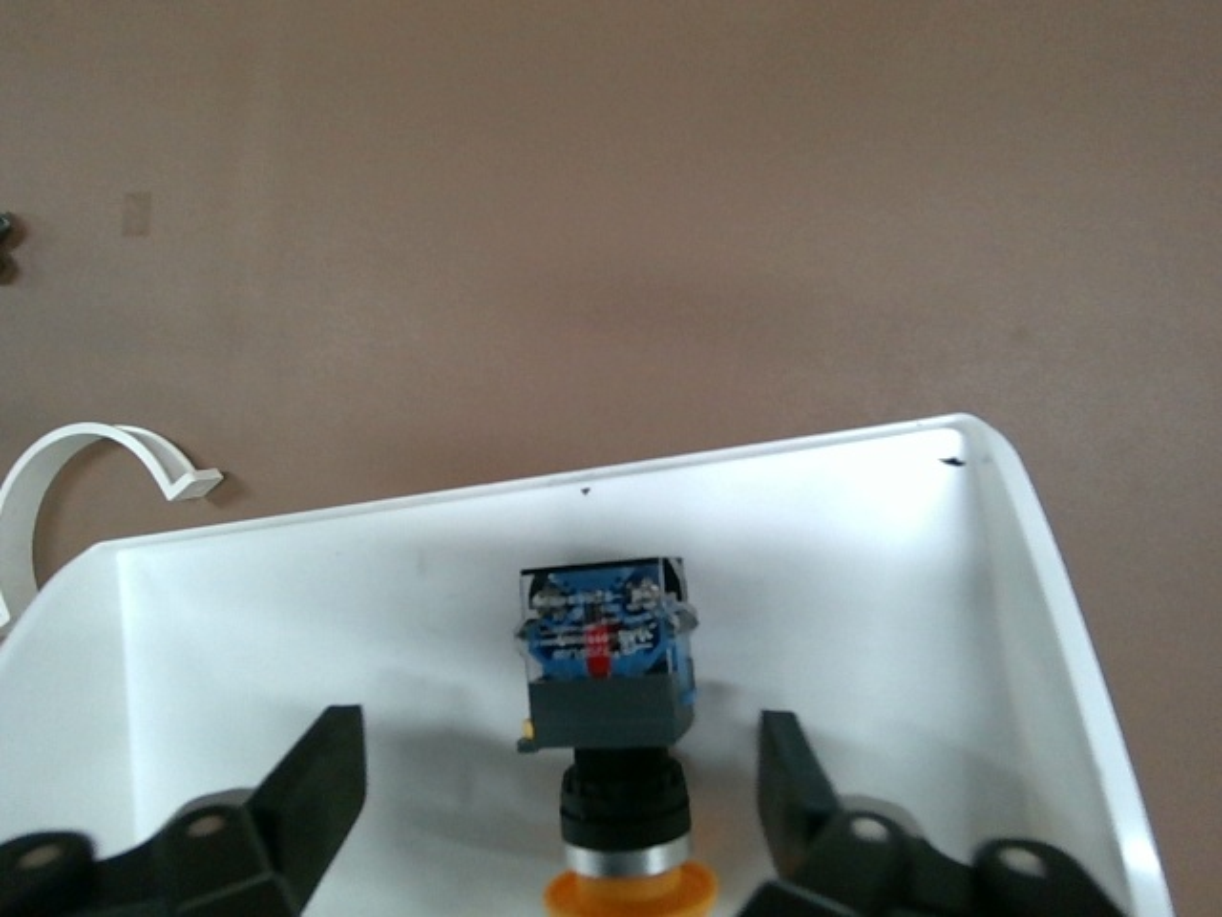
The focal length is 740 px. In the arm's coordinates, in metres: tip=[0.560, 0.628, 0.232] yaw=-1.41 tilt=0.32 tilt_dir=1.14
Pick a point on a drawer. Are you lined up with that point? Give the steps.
Drawer: pixel (287, 629)
Where the gripper would land: (567, 730)
Gap right in the image ≈ -0.088 m
Gap up in the image ≈ 0.016 m
Image right, in the arm's axes = (cos(yaw), sin(yaw)) = (cos(-1.41), sin(-1.41)) = (0.160, -0.987)
Image up, in the arm's axes = (-sin(yaw), cos(yaw)) = (0.987, 0.160)
Move = gap right · image right + gap up · image up = -0.088 · (0.160, -0.987) + 0.016 · (0.987, 0.160) = (0.002, 0.089) m
New position = tip + move = (0.560, 0.628) + (0.002, 0.089) = (0.562, 0.717) m
Length of the move = √(0.002² + 0.089²) = 0.089 m
Lined up (within 0.02 m)? 0.089 ≥ 0.02, so no
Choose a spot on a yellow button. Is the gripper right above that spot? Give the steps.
Yellow button: pixel (604, 717)
Where the gripper would land: (567, 730)
Gap right in the image ≈ 0.013 m
Gap up in the image ≈ 0.008 m
Image right, in the arm's axes = (cos(yaw), sin(yaw)) = (cos(-1.41), sin(-1.41)) = (0.160, -0.987)
Image up, in the arm's axes = (-sin(yaw), cos(yaw)) = (0.987, 0.160)
Move = gap right · image right + gap up · image up = 0.013 · (0.160, -0.987) + 0.008 · (0.987, 0.160) = (0.010, -0.012) m
New position = tip + move = (0.560, 0.628) + (0.010, -0.012) = (0.570, 0.616) m
Length of the move = √(0.010² + (-0.012)²) = 0.016 m
Lined up (within 0.02 m)? 0.016 < 0.02, so yes
